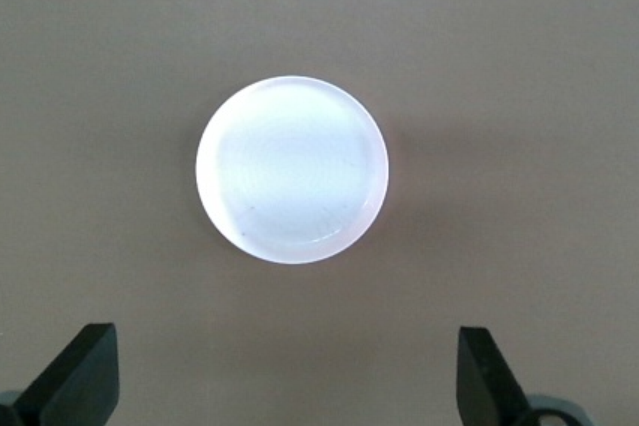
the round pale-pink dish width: 184 millimeters
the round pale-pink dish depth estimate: 569 millimeters
